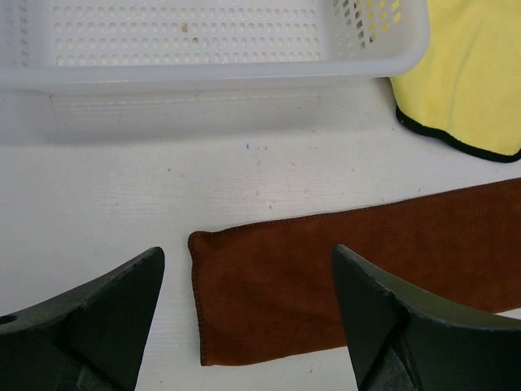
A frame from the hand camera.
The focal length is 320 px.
the yellow towel located at (460, 98) distance (gripper tips)	13.1 in
gap fingertips the brown towel located at (266, 301)	6.3 in
